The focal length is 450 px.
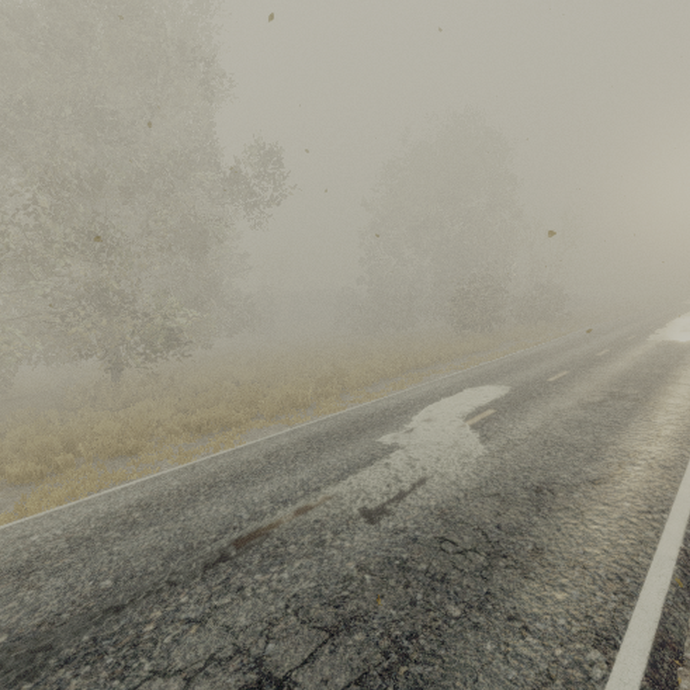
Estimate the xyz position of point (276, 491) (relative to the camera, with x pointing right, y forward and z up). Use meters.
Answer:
(-0.97, 6.47, -2.07)

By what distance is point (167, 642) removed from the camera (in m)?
3.65

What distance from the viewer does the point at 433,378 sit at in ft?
51.9

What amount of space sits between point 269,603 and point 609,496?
4175 mm

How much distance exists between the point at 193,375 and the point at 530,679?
19.3 meters

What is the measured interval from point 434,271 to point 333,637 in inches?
1347

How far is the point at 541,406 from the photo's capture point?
9603 millimetres

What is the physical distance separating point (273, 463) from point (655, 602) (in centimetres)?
559

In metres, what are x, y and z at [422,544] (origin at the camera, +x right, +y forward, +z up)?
(0.81, 4.72, -2.08)

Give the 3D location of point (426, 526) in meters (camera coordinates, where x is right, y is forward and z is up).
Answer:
(0.92, 5.07, -2.03)

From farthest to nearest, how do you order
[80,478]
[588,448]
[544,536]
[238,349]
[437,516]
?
[238,349] → [80,478] → [588,448] → [437,516] → [544,536]

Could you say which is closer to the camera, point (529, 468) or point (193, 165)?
point (529, 468)

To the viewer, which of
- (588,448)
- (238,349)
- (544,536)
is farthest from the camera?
(238,349)

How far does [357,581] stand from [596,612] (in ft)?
6.56

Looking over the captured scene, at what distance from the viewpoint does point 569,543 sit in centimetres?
454

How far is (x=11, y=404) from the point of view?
20646 mm

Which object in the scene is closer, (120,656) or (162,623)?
(120,656)

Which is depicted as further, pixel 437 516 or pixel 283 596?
pixel 437 516

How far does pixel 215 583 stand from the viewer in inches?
172

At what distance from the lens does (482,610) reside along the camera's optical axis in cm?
370

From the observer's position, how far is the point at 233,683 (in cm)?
320

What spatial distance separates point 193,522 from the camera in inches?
227

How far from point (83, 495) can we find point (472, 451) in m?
6.38
